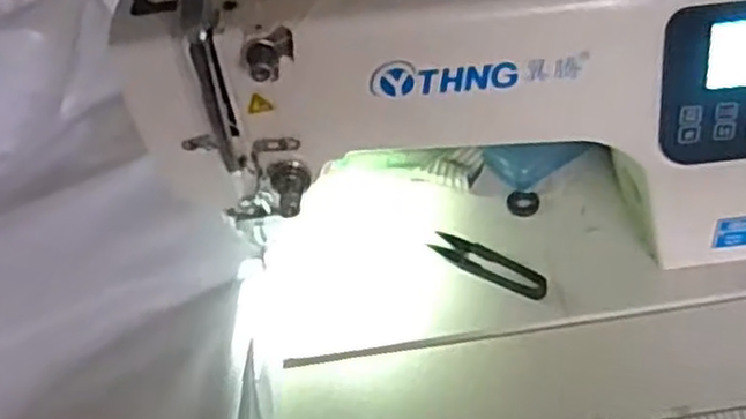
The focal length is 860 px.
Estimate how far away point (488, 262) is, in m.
0.617
